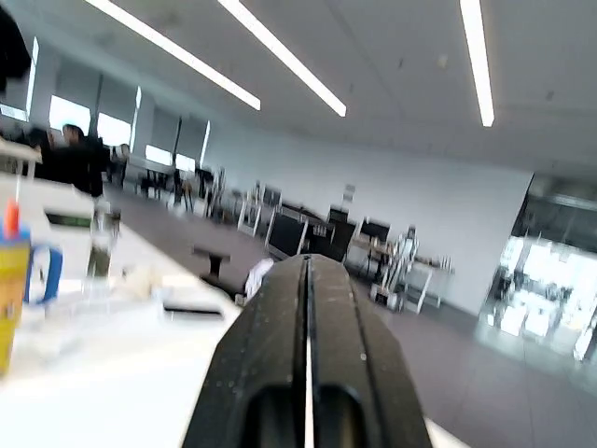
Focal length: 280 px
Measured from the camera, the point at (146,315) is 27.4 inches away.
The distance from the camera to the point at (211,382) is 2.2 inches.
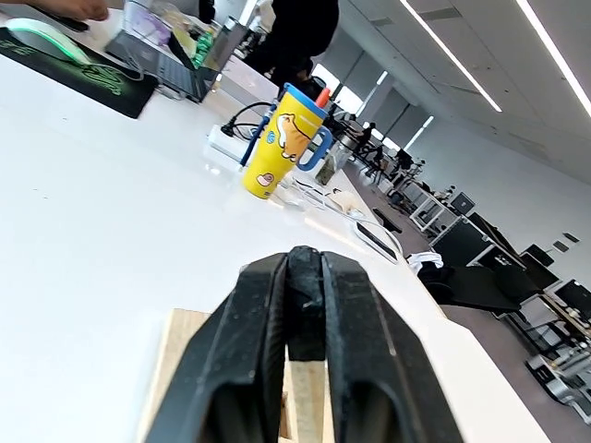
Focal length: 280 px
Measured from the camera, the point at (13,234) is 8.9 inches away.
The distance from the camera to the point at (290,122) is 20.0 inches.
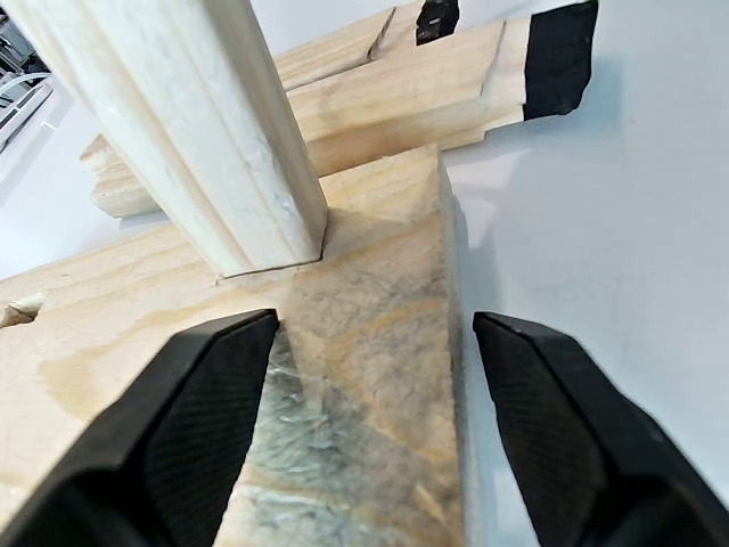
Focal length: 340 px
Measured from the camera, the point at (492,283) is 5.3 inches away.
The distance from the camera to the point at (16,408) is 4.8 inches.
